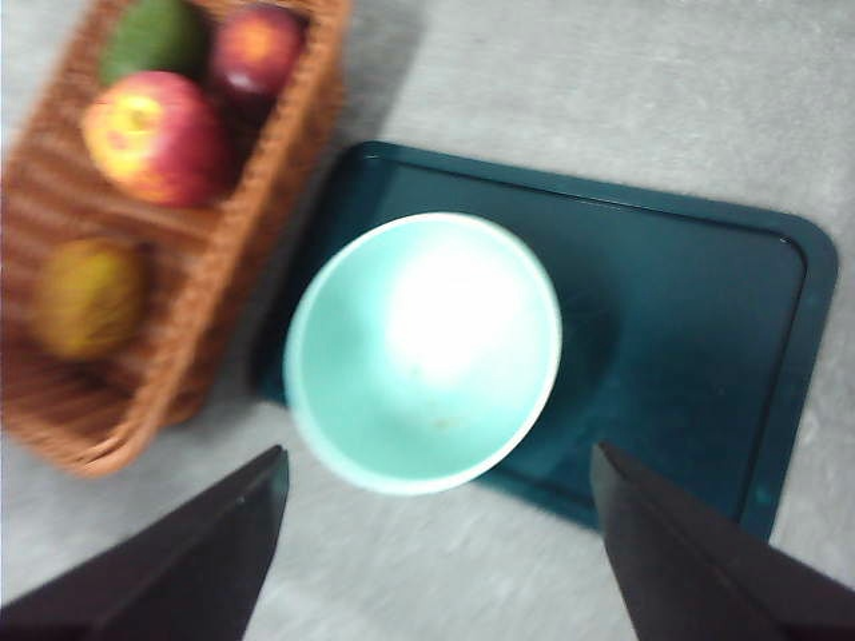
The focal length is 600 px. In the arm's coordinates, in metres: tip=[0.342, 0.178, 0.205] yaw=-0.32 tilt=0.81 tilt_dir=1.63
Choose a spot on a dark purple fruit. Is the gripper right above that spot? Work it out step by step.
Dark purple fruit: pixel (254, 51)
Going straight down, the gripper lands at: (572, 513)
Gap right in the picture ≈ -0.138 m
Gap up in the picture ≈ 0.230 m
Picture right, in the arm's axes = (cos(yaw), sin(yaw)) = (cos(-0.32), sin(-0.32)) = (0.949, -0.315)
Picture up, in the arm's axes = (-sin(yaw), cos(yaw)) = (0.315, 0.949)
Move = gap right × picture right + gap up × picture up = -0.138 × (0.949, -0.315) + 0.230 × (0.315, 0.949) = (-0.059, 0.262) m
New position = tip + move = (0.342, 0.178) + (-0.059, 0.262) = (0.283, 0.440) m
Length of the move = √((-0.059)² + 0.262²) = 0.269 m
Lined up (within 0.02 m)? 0.269 ≥ 0.02, so no
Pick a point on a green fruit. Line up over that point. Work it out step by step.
Green fruit: pixel (158, 34)
Going straight down, the gripper lands at: (572, 513)
Gap right in the picture ≈ -0.206 m
Gap up in the picture ≈ 0.262 m
Picture right, in the arm's axes = (cos(yaw), sin(yaw)) = (cos(-0.32), sin(-0.32)) = (0.949, -0.315)
Picture up, in the arm's axes = (-sin(yaw), cos(yaw)) = (0.315, 0.949)
Move = gap right × picture right + gap up × picture up = -0.206 × (0.949, -0.315) + 0.262 × (0.315, 0.949) = (-0.113, 0.314) m
New position = tip + move = (0.342, 0.178) + (-0.113, 0.314) = (0.229, 0.492) m
Length of the move = √((-0.113)² + 0.314²) = 0.334 m
Lined up to begin with (within 0.02 m)? 0.334 ≥ 0.02, so no
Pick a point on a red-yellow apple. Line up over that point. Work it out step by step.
Red-yellow apple: pixel (154, 136)
Going straight down, the gripper lands at: (572, 513)
Gap right in the picture ≈ -0.191 m
Gap up in the picture ≈ 0.185 m
Picture right, in the arm's axes = (cos(yaw), sin(yaw)) = (cos(-0.32), sin(-0.32)) = (0.949, -0.315)
Picture up, in the arm's axes = (-sin(yaw), cos(yaw)) = (0.315, 0.949)
Move = gap right × picture right + gap up × picture up = -0.191 × (0.949, -0.315) + 0.185 × (0.315, 0.949) = (-0.123, 0.236) m
New position = tip + move = (0.342, 0.178) + (-0.123, 0.236) = (0.219, 0.414) m
Length of the move = √((-0.123)² + 0.236²) = 0.266 m
Lined up to begin with (within 0.02 m)? 0.266 ≥ 0.02, so no
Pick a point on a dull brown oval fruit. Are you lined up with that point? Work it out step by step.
Dull brown oval fruit: pixel (87, 297)
Going straight down, the gripper lands at: (572, 513)
Gap right in the picture ≈ -0.238 m
Gap up in the picture ≈ 0.109 m
Picture right, in the arm's axes = (cos(yaw), sin(yaw)) = (cos(-0.32), sin(-0.32)) = (0.949, -0.315)
Picture up, in the arm's axes = (-sin(yaw), cos(yaw)) = (0.315, 0.949)
Move = gap right × picture right + gap up × picture up = -0.238 × (0.949, -0.315) + 0.109 × (0.315, 0.949) = (-0.192, 0.178) m
New position = tip + move = (0.342, 0.178) + (-0.192, 0.178) = (0.150, 0.356) m
Length of the move = √((-0.192)² + 0.178²) = 0.262 m
Lined up (within 0.02 m)? 0.262 ≥ 0.02, so no
